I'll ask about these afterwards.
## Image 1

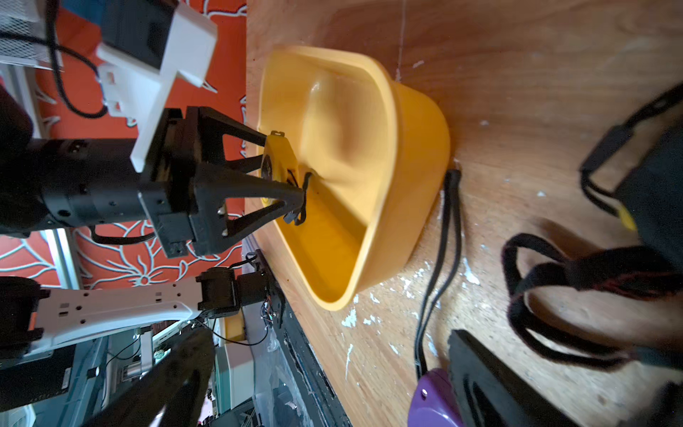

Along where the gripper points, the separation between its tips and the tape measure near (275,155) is 5.2 inches.
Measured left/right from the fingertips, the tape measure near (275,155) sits 2.0 inches to the left.
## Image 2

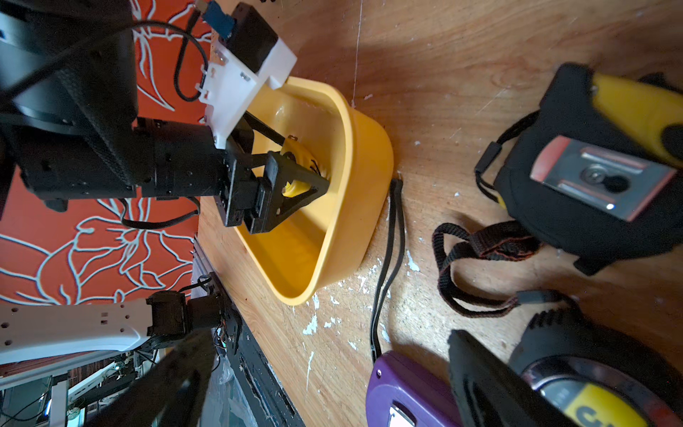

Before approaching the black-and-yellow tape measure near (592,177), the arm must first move 3.8 inches to the right and 2.2 inches up.
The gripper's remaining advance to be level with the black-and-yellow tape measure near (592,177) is 0.9 inches.
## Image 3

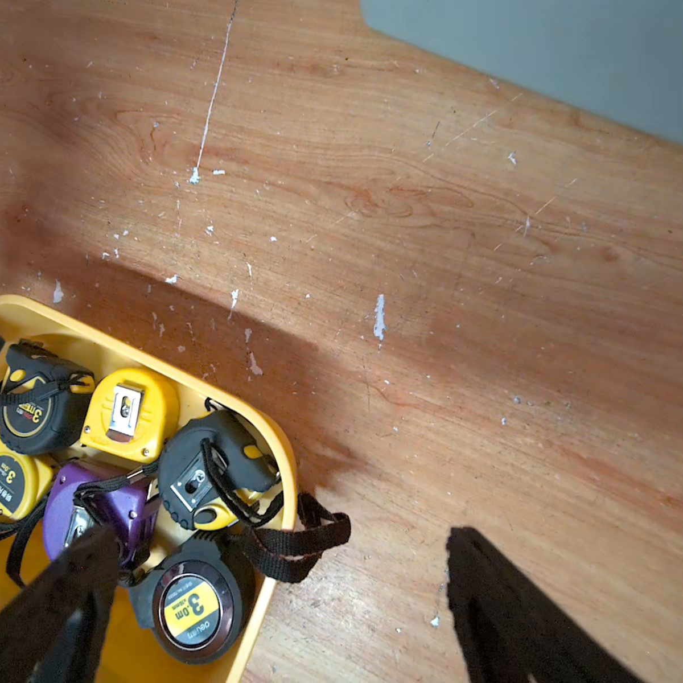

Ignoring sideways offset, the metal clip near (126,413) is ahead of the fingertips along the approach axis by 5.2 inches.
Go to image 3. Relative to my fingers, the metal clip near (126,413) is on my left.
